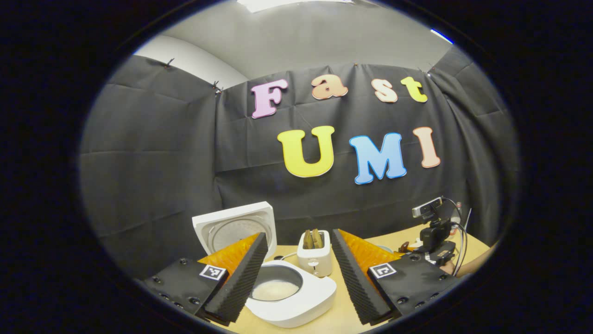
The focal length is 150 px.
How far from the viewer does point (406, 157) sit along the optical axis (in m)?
0.76

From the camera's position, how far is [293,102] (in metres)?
0.94

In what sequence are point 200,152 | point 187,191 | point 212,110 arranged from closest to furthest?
1. point 187,191
2. point 200,152
3. point 212,110

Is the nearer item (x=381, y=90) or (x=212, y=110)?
(x=381, y=90)

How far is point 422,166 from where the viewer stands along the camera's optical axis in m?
0.73

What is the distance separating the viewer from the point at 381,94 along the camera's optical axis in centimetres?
80.4

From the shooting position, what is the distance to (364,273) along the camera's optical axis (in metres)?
0.06

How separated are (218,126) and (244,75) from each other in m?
2.21

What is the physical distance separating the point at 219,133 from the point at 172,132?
40.1 cm

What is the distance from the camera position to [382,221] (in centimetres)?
78.3

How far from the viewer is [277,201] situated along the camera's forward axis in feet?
3.00

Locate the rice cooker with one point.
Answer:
(289, 292)

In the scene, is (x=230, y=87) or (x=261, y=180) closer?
(x=261, y=180)

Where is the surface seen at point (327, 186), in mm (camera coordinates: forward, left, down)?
(869, -187, 118)

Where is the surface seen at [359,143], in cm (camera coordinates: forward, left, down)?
(83.6, -38.7, -18.0)

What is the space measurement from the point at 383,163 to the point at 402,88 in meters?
0.74

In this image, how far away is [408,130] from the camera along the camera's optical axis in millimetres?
756

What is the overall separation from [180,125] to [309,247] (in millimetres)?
1104
